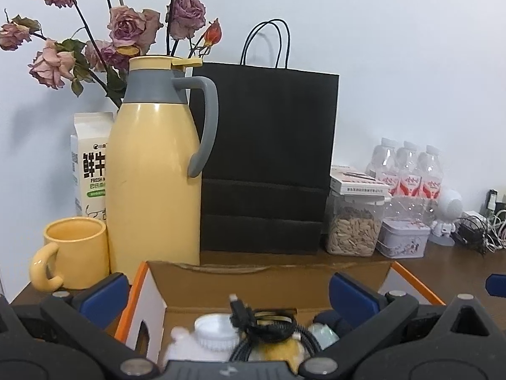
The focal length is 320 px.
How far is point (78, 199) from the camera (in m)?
0.478
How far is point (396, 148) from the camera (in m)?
0.624
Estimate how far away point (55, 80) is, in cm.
37.7
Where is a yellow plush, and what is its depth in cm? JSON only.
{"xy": [280, 352], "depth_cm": 22.6}
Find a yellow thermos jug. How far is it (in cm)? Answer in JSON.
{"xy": [154, 169], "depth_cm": 38.1}
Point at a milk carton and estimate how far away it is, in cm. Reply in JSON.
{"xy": [91, 165], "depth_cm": 45.6}
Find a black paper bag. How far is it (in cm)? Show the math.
Position in the image: (265, 160)
Endpoints: (254, 252), (266, 68)
Size in the image = √((266 - 254)² + (252 - 68)²) = 184 px
Physical size ≈ 32.4 cm
Depth = focal length × physical size / size in the image = 320 × 32.4 / 184 = 56.3 cm
